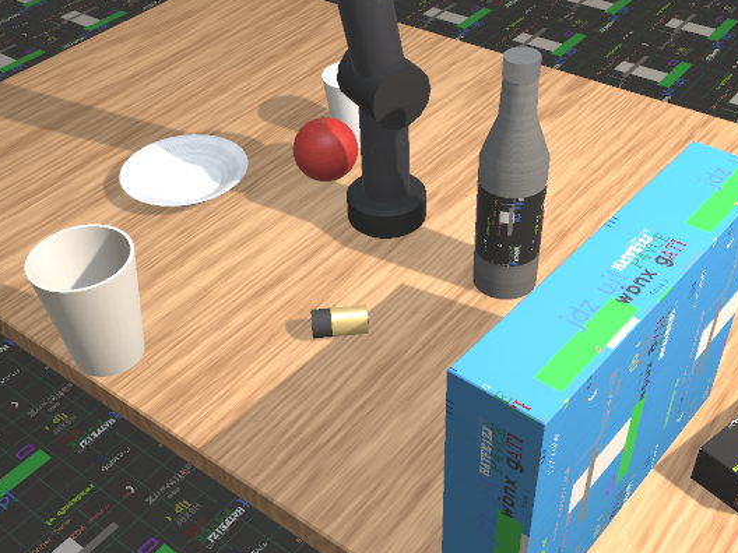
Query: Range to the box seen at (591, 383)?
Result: Roughly 488 mm.
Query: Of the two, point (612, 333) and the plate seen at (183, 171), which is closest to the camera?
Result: Pretty sure it's point (612, 333).
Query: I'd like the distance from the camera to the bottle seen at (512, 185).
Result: The camera is 775 mm from the bottle seen at (512, 185).
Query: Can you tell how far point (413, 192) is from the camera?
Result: Close to 935 mm.
